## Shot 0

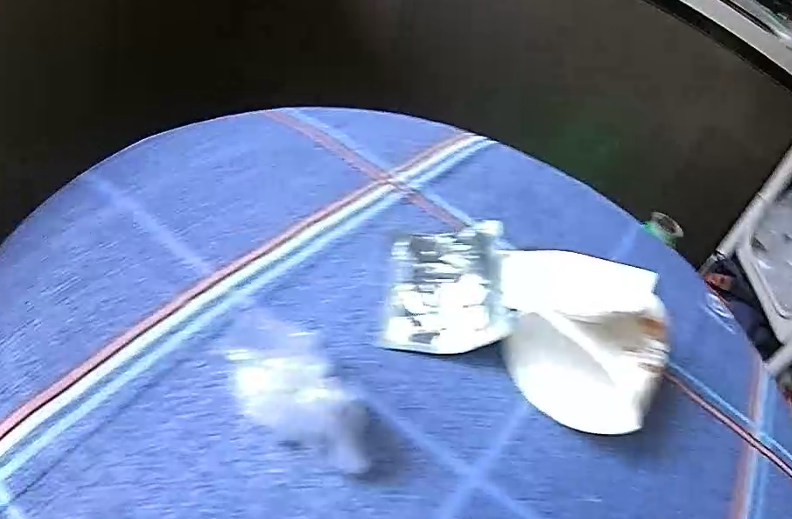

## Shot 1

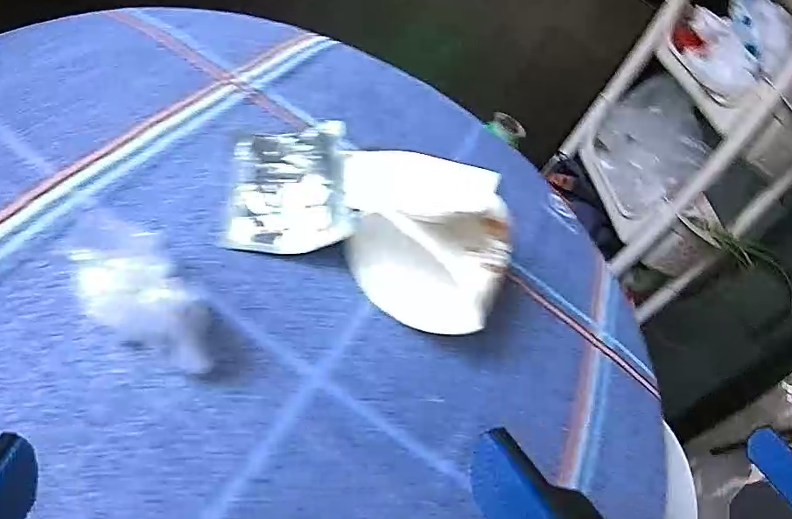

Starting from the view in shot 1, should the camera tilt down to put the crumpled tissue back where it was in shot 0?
no
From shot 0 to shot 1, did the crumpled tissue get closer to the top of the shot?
yes
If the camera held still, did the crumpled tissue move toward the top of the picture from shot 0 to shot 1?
yes
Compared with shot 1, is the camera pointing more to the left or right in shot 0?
left
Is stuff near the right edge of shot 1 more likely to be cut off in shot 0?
yes
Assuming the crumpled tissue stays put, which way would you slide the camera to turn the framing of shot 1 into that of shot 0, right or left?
left
